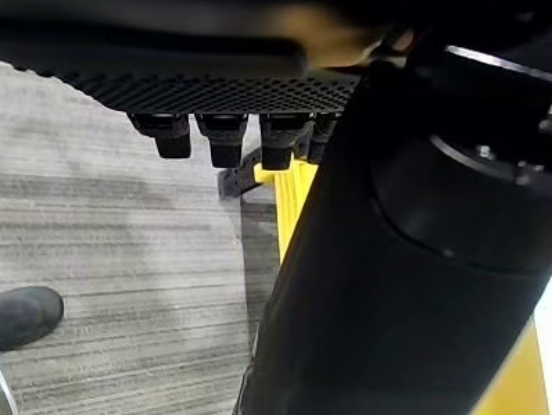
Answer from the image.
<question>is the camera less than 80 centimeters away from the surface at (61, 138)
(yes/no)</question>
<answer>yes</answer>
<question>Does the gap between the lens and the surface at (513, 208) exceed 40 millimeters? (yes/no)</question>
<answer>yes</answer>
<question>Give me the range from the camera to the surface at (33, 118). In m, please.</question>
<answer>Close to 0.542 meters.</answer>
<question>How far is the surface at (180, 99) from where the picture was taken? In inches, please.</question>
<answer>3.7 inches.</answer>
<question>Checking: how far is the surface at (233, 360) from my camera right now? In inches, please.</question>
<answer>It's 25.0 inches away.</answer>
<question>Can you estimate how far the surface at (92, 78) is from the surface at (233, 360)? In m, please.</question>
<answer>~0.612 meters</answer>
